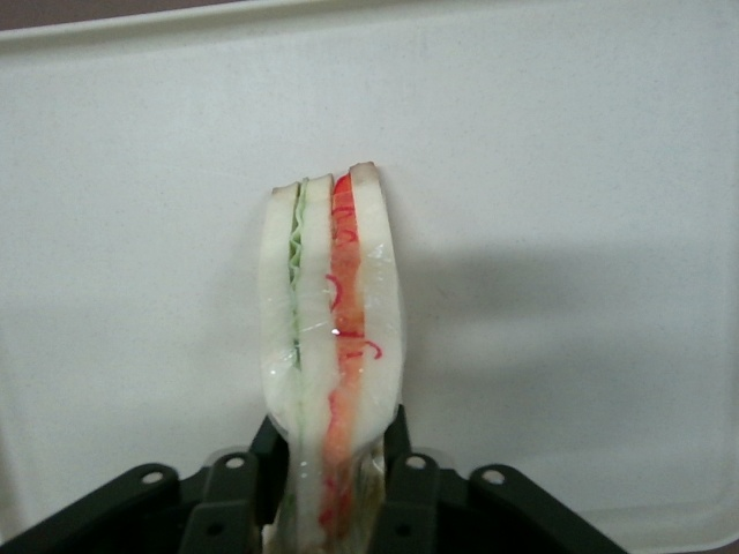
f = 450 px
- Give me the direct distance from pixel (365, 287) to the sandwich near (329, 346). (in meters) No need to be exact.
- 0.02 m
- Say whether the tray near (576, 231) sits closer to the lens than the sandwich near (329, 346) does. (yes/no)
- no
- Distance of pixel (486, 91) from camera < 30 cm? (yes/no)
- yes
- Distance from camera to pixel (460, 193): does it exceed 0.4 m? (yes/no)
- no
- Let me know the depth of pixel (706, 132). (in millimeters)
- 188 mm
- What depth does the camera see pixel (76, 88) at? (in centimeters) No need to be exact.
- 19 cm
